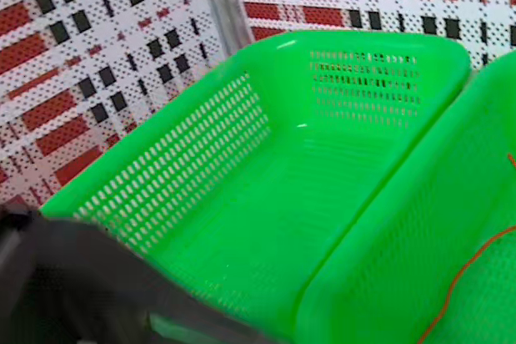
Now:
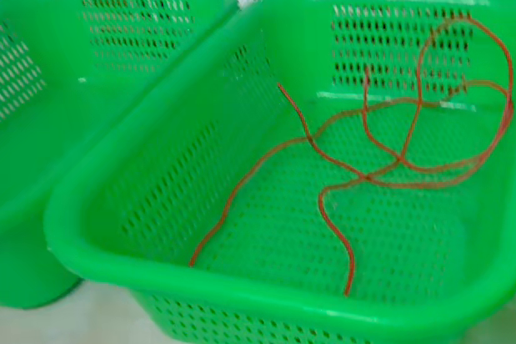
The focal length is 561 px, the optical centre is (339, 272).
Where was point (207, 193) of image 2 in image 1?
[432, 279]
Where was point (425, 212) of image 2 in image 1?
out of view
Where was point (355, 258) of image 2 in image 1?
out of view
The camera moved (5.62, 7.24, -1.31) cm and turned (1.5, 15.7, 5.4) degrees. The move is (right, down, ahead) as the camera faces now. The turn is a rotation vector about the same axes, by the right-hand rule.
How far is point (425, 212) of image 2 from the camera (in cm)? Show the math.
Match in image 1: out of view, so can't triangulate
Estimated depth ≈ 42.7 cm
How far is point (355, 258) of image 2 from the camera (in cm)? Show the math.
Match in image 1: out of view, so can't triangulate
Estimated depth ≈ 39.9 cm
